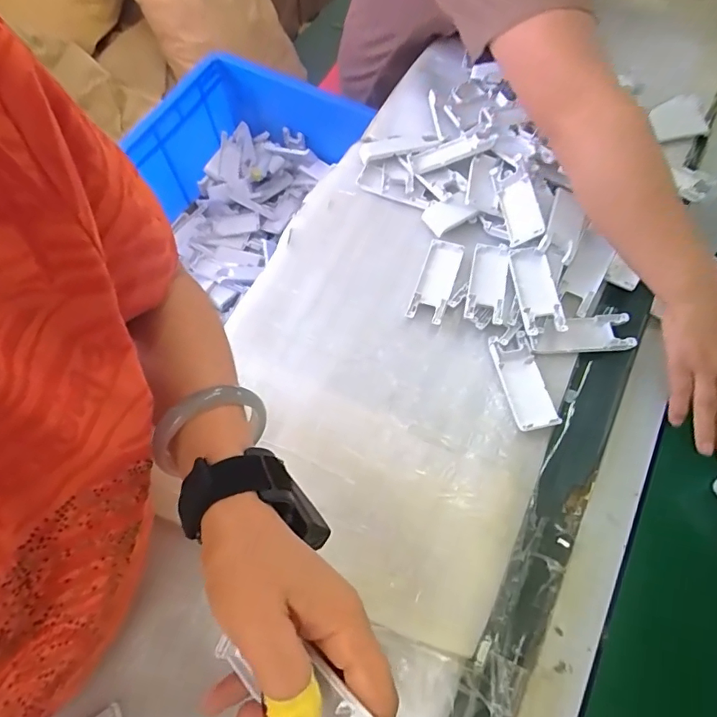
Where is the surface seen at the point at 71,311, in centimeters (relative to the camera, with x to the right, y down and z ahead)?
(-12.4, -2.0, 20.8)

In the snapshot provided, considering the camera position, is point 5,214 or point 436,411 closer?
point 5,214

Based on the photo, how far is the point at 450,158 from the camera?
23.12 inches

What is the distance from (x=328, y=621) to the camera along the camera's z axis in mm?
216

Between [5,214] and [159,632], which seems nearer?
[5,214]

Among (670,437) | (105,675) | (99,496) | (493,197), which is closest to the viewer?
(99,496)

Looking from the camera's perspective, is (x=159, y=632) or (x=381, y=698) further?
(x=159, y=632)

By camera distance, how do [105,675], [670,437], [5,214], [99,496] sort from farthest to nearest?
[670,437]
[105,675]
[99,496]
[5,214]

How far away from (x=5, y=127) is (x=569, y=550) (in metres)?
0.475

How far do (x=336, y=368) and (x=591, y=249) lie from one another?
0.302 m

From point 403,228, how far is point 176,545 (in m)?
0.421

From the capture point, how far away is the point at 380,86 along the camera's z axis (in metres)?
0.875

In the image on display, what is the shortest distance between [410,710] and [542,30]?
63.8cm

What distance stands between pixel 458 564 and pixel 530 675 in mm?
98

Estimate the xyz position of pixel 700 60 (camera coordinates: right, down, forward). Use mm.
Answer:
(520, -453, 734)

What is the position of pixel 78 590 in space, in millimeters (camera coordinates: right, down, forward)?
(-147, 122, 253)

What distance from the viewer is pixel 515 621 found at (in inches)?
16.08

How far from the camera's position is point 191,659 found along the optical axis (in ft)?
1.342

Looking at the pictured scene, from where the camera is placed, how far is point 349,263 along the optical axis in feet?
1.883

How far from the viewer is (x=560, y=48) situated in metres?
0.509

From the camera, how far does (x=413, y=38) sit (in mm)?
754

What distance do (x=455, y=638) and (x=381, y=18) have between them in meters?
0.887

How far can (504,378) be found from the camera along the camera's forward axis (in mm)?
495
